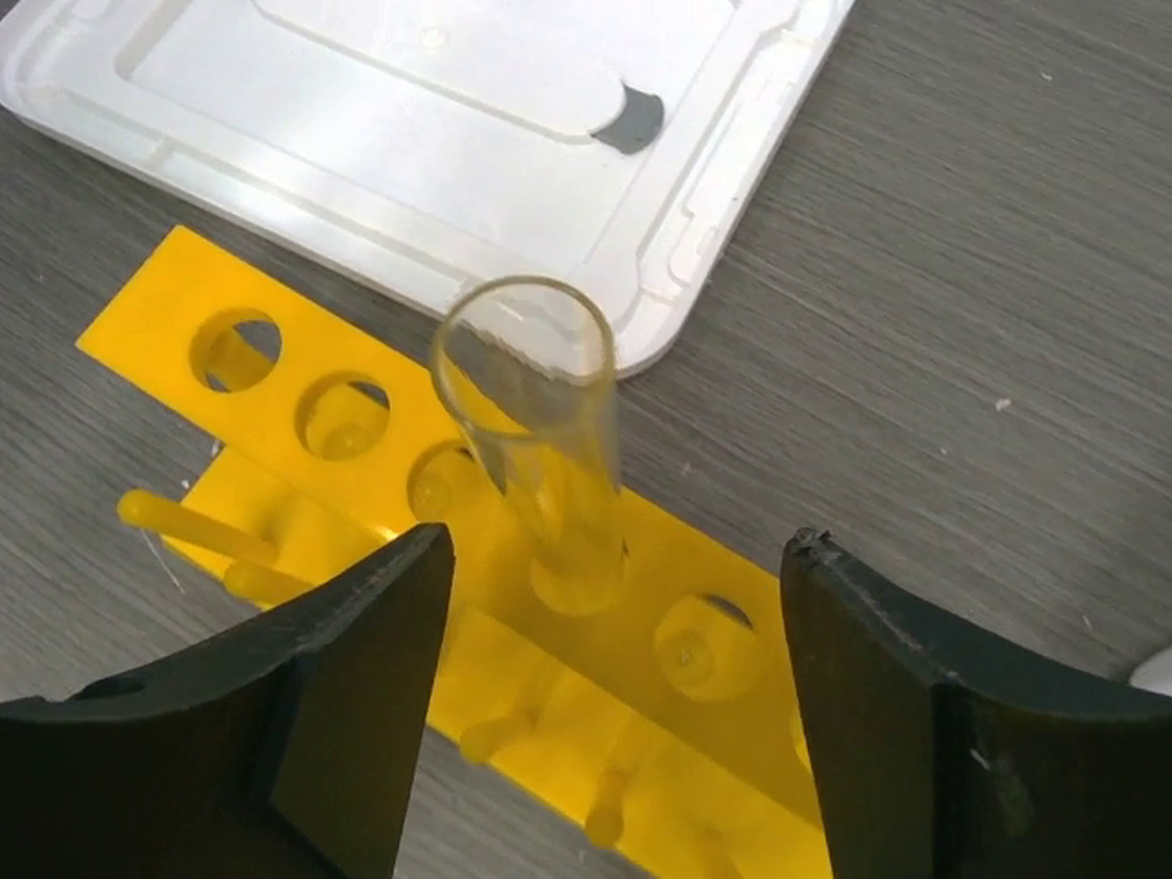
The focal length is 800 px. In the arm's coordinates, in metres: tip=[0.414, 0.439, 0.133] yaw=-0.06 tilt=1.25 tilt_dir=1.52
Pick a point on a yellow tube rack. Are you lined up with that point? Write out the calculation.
Yellow tube rack: at (627, 705)
Where the gripper would land, going straight down: (611, 555)
Error right in the picture ≈ 0.003 m
Error up in the picture ≈ -0.028 m
Picture right, in the arm's axes = (cos(yaw), sin(yaw)) = (cos(-0.06), sin(-0.06)) = (0.998, -0.060)
Picture up, in the arm's axes = (-sin(yaw), cos(yaw)) = (0.060, 0.998)
Move = error right × picture right + error up × picture up = 0.003 × (0.998, -0.060) + (-0.028) × (0.060, 0.998) = (0.001, -0.028) m
Goal = tip + move = (0.414, 0.439) + (0.001, -0.028) = (0.415, 0.411) m
Distance to move = √(0.001² + (-0.028)²) = 0.028 m
Lined up (within 0.02 m)? 0.028 ≥ 0.02, so no
